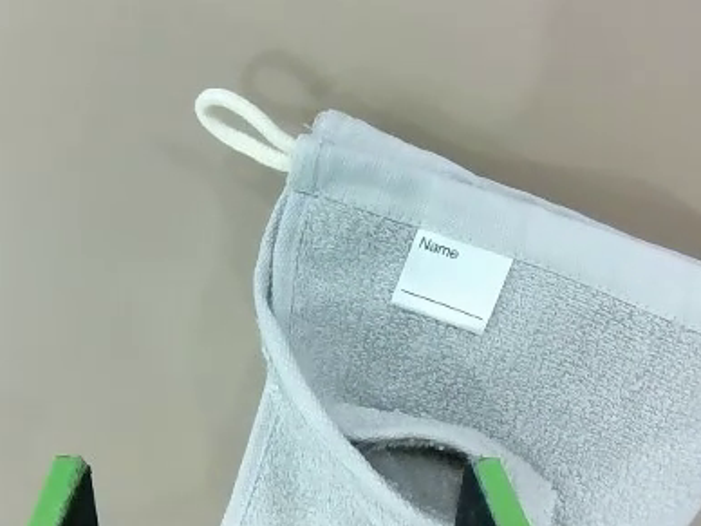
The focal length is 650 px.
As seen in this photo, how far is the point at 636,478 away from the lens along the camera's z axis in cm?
19.6

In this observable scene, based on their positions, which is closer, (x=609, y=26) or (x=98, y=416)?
(x=609, y=26)

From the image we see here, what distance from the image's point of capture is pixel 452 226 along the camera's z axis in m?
0.194

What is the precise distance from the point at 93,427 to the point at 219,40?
0.545 ft

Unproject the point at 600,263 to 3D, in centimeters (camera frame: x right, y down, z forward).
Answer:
(7.5, 0.0, 18.6)

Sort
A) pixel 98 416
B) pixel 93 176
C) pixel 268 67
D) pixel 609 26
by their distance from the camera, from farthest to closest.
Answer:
pixel 98 416
pixel 93 176
pixel 268 67
pixel 609 26

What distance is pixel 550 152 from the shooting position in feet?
0.665

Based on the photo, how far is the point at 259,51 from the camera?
0.696 ft

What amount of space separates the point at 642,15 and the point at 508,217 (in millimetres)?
82

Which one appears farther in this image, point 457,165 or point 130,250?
point 130,250

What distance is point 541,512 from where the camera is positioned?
20.1 cm

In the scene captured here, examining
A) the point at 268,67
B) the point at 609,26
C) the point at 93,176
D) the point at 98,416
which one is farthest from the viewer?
the point at 98,416

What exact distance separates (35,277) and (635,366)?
22.6 cm

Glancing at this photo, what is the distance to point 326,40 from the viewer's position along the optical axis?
0.208 m

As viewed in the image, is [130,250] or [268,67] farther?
[130,250]

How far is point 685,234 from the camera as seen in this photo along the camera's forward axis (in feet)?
0.654

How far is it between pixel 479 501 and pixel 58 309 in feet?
0.628

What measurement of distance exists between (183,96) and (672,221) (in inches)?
6.78

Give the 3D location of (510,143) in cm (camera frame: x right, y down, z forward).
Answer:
(5.2, -3.8, 20.4)

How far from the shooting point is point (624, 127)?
19.6 centimetres

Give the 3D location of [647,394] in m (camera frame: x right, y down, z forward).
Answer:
(0.094, 0.041, 0.189)

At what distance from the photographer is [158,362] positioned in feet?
0.800
